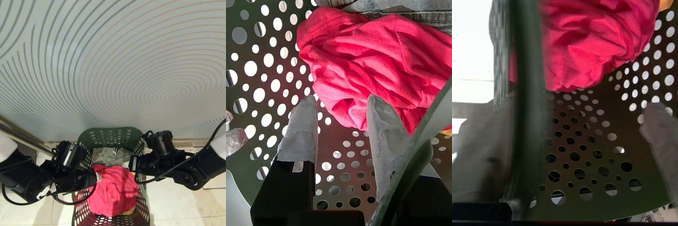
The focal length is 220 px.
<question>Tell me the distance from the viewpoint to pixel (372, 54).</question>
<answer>25 cm</answer>
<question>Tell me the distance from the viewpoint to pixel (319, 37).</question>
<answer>26 cm</answer>
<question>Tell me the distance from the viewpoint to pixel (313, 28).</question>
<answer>26 cm</answer>
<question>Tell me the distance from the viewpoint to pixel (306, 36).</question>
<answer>26 cm</answer>
